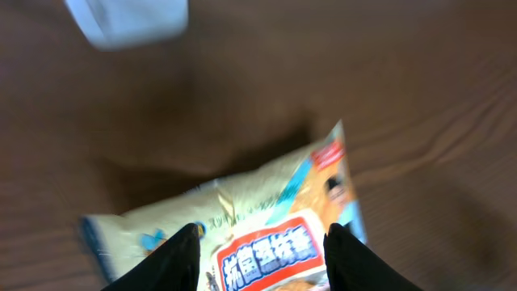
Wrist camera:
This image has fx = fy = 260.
Q: If the printed snack pouch seen at (299, 187) and the white barcode scanner seen at (121, 24) are sorted by x with reverse=True, which ends up last, the white barcode scanner seen at (121, 24) or the printed snack pouch seen at (299, 187)?
A: The white barcode scanner
Q: If the white barcode scanner seen at (121, 24) must leave the photo by the nearest side, which way does it travel, left or right?
A: Left
